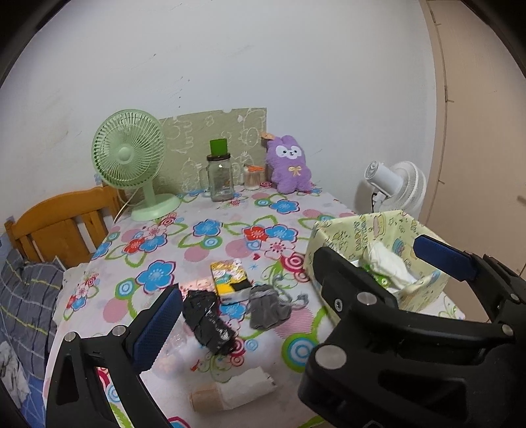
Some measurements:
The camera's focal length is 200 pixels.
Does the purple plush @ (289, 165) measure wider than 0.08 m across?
Yep.
